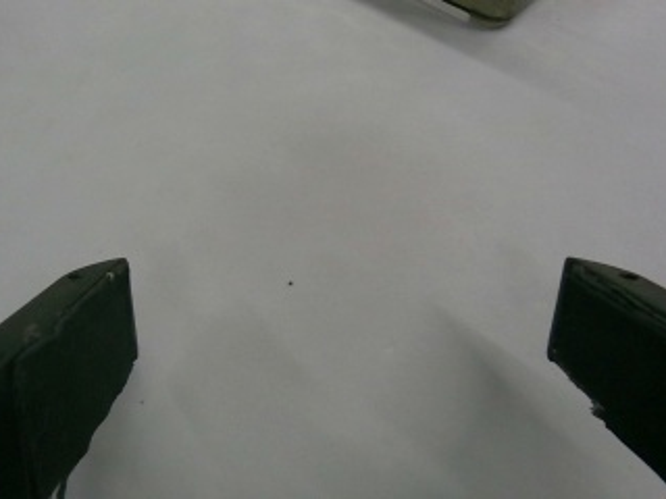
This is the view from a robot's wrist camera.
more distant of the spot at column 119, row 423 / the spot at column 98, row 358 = the spot at column 119, row 423
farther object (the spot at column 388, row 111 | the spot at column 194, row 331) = the spot at column 388, row 111
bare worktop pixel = column 277, row 156
